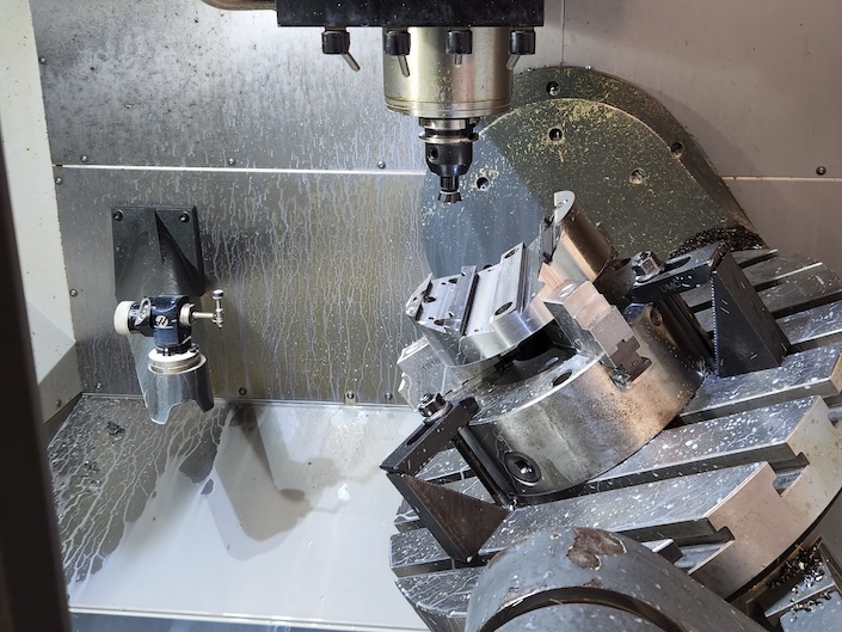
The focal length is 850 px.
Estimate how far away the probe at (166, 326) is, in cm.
116.1
